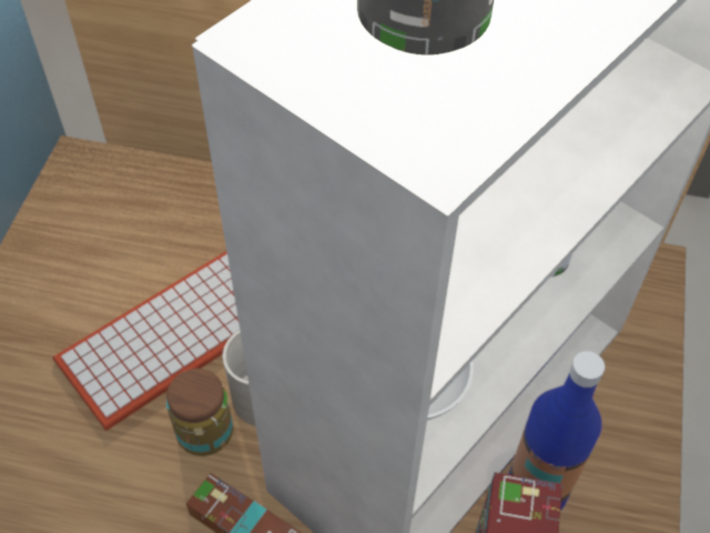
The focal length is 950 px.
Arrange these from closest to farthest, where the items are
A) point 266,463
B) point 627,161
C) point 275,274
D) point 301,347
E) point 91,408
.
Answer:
1. point 275,274
2. point 301,347
3. point 627,161
4. point 266,463
5. point 91,408

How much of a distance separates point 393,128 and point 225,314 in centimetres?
76.6

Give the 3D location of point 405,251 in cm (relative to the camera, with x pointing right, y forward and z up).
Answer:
(3.0, 56.1, 0.9)

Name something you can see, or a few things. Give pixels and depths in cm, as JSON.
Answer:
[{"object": "jar", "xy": [200, 412], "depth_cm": 109.1}, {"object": "bottle", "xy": [563, 428], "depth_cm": 96.2}, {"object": "keyboard", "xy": [153, 343], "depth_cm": 124.4}]

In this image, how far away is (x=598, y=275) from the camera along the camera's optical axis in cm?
104.2

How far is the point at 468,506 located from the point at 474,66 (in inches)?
26.93

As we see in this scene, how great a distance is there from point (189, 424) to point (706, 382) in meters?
1.581

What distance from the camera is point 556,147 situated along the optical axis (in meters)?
0.846

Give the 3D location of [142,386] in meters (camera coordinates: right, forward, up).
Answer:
(-0.269, 1.210, -0.153)

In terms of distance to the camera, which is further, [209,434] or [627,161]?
[209,434]

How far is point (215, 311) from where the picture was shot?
1.274 metres

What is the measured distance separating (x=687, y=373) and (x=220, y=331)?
1.448 meters

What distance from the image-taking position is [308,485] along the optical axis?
1007 millimetres

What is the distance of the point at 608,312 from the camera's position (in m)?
1.254

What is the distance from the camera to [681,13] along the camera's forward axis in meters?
0.889

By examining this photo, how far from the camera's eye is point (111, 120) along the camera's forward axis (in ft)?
5.429

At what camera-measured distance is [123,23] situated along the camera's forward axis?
1465mm

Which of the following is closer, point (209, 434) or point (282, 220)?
point (282, 220)
